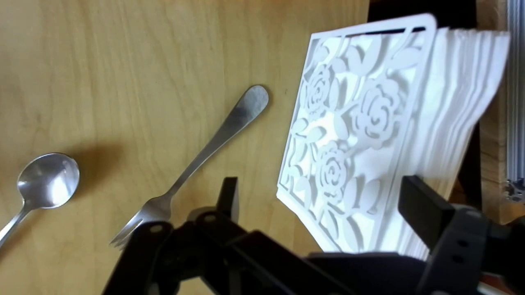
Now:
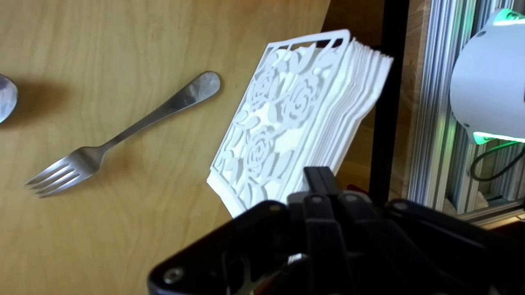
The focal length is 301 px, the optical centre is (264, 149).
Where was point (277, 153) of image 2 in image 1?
[360, 179]
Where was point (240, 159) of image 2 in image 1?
[311, 177]
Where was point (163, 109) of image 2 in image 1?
[217, 139]
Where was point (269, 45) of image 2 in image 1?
[313, 36]
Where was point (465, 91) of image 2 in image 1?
out of view
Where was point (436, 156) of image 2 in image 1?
out of view
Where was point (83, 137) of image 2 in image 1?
[147, 187]
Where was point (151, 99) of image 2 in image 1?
[201, 132]
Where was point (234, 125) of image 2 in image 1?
[294, 137]
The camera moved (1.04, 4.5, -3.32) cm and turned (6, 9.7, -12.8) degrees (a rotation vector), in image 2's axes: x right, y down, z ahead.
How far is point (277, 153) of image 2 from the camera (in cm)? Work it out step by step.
Match in image 1: (360, 179)
Lens distortion: small
Corrected for the turn = (360, 179) rotated by (-6, -9.7, 12.8) degrees = (296, 224)
Shift in y = 224 - 153 = 71 px
Pixels from centre = 224 - 149 = 75 px
Depth = (focal length · move down - pixels from centre · move ahead) / shift = (301 · 4.5 - 75 · (-3.32)) / 71 = (1354.5 - (-249)) / 71 = 1603.5 / 71 = 22.6 cm
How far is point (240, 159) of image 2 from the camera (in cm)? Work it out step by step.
Match in image 1: (311, 177)
Lens distortion: small
Corrected for the turn = (311, 177) rotated by (-6, -9.7, 12.8) degrees = (249, 213)
Shift in y = 213 - 159 = 54 px
Pixels from centre = 213 - 149 = 64 px
Depth = (focal length · move down - pixels from centre · move ahead) / shift = (301 · 4.5 - 64 · (-3.32)) / 54 = (1354.5 - (-212.48)) / 54 = 1566.98 / 54 = 29.0 cm
